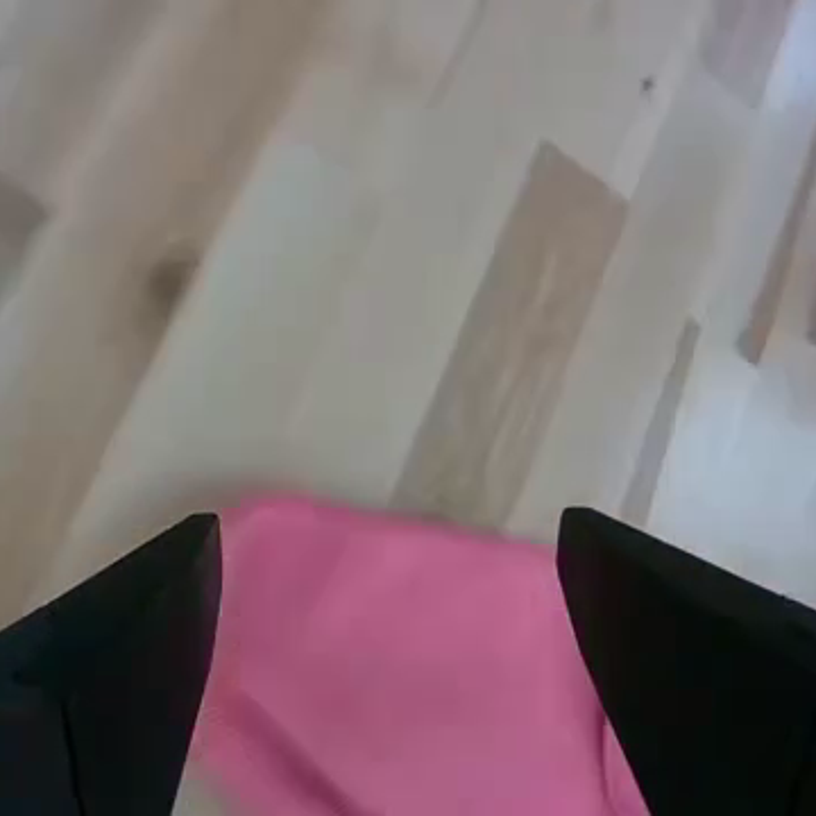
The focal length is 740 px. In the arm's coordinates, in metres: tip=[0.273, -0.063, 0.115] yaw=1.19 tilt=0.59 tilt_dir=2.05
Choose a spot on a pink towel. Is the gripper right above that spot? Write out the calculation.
Pink towel: at (400, 703)
Where the gripper would land: (193, 511)
Offset right in the image ≈ 0.066 m
Offset up in the image ≈ -0.063 m
Image right, in the arm's axes = (cos(yaw), sin(yaw)) = (cos(1.19), sin(1.19)) = (0.372, 0.928)
Image up, in the arm's axes = (-sin(yaw), cos(yaw)) = (-0.928, 0.372)
Move = offset right · image right + offset up · image up = 0.066 · (0.372, 0.928) + (-0.063) · (-0.928, 0.372) = (0.083, 0.038) m
Target = tip + move = (0.273, -0.063) + (0.083, 0.038) = (0.356, -0.025) m
Length of the move = √(0.083² + 0.038²) = 0.091 m
Lined up (within 0.02 m)? 0.091 ≥ 0.02, so no
